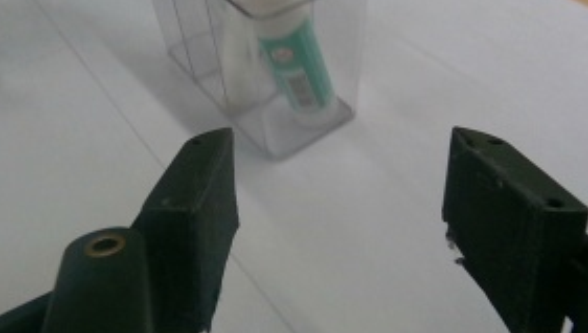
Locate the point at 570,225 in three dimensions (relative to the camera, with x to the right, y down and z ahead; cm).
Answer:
(4.3, 0.9, 7.0)

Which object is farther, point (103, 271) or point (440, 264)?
point (440, 264)

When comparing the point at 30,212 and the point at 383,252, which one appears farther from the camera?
the point at 30,212

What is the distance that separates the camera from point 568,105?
0.249 m

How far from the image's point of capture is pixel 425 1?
1.053 feet

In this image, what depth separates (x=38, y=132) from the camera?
25.6 centimetres

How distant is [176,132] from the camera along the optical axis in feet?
0.826

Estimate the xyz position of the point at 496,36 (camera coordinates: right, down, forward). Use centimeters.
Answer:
(13.4, -8.5, 29.1)

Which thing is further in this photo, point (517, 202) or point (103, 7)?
point (103, 7)

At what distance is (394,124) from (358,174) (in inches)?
1.60

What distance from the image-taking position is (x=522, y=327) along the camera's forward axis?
0.256 ft

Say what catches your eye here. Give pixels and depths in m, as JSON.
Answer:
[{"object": "holder", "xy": [325, 34], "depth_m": 0.193}, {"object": "tube", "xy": [287, 45], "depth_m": 0.185}]

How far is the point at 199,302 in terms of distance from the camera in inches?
3.08

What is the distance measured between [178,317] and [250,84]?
13.8 cm

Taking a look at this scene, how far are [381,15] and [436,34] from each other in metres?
0.041

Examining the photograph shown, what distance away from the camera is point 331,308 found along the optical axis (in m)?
0.186

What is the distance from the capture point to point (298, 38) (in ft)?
0.607

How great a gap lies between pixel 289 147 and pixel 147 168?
7.4 centimetres
